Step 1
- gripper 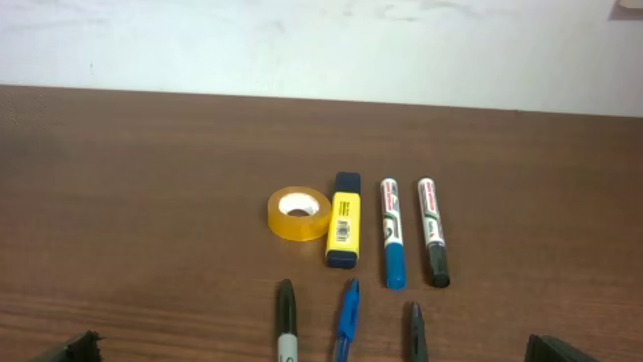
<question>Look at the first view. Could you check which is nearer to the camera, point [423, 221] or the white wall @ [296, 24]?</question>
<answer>point [423, 221]</answer>
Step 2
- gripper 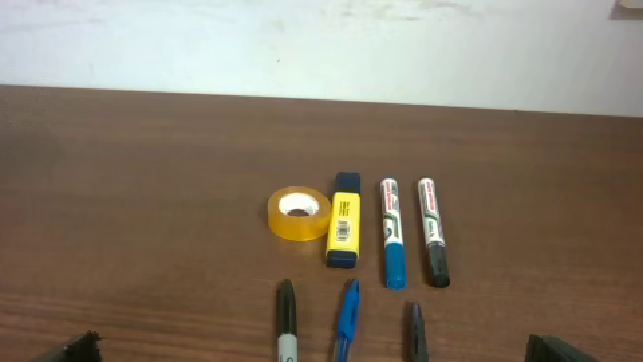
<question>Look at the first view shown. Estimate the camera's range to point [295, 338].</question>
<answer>27.6 centimeters</answer>
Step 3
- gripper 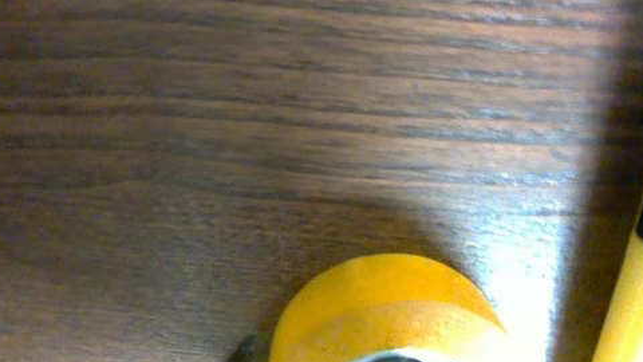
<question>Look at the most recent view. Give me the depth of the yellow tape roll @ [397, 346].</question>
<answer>7.3 centimeters</answer>
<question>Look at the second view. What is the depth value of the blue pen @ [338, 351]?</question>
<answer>27.1 centimeters</answer>
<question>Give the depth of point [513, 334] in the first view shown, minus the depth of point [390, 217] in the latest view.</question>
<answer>20.7 centimeters</answer>
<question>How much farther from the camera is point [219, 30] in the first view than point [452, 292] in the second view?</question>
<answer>25.3 centimeters</answer>
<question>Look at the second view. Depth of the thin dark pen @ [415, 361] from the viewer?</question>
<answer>26.9 centimeters</answer>
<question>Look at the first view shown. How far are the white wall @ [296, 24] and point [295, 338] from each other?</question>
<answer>42.5 centimeters</answer>
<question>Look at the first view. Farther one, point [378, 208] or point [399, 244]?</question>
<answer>point [378, 208]</answer>
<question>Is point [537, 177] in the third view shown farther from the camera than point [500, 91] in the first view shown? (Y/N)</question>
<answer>N</answer>
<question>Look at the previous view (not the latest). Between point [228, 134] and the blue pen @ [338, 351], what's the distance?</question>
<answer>32.8 centimeters</answer>
